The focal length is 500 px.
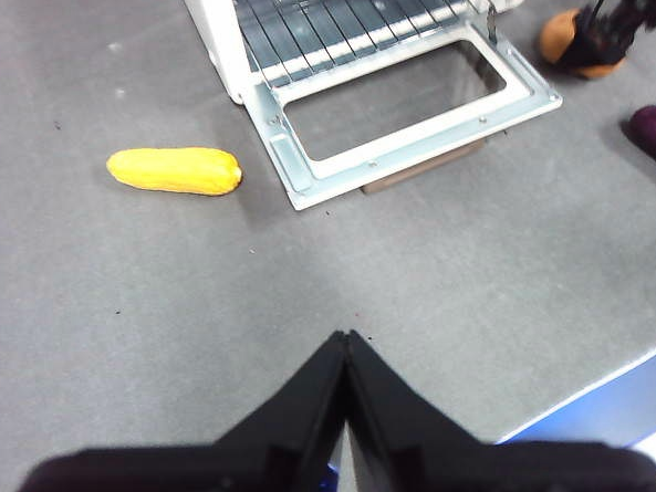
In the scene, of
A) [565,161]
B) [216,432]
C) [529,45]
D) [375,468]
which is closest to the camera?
[375,468]

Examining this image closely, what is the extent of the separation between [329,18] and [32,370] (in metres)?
0.466

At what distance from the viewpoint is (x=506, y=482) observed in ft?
0.168

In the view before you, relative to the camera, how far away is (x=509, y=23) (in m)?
0.608

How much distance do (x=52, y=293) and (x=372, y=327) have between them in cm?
30.5

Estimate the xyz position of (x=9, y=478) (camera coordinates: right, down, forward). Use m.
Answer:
(-0.260, 0.190, 0.419)

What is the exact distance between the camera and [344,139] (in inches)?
21.62

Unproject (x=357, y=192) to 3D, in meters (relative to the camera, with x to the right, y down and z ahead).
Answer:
(0.031, -0.055, 0.519)

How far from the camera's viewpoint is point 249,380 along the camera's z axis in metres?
0.442

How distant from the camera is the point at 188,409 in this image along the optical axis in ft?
1.426

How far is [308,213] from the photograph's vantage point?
1.680 feet

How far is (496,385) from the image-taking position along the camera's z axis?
1.400 ft

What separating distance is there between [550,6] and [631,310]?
39.3 centimetres

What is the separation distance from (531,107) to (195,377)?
0.408 m

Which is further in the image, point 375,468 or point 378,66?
point 378,66

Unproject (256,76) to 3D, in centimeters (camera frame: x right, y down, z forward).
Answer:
(-7.3, -17.4, 51.9)

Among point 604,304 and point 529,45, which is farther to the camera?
point 529,45

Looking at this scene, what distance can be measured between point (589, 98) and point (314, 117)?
30.6 centimetres

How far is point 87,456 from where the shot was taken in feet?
0.189

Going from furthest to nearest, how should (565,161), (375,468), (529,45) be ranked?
(529,45)
(565,161)
(375,468)

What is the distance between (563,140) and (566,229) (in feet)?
0.353

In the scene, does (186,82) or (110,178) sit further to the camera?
(186,82)

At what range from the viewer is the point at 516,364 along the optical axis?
0.433 metres
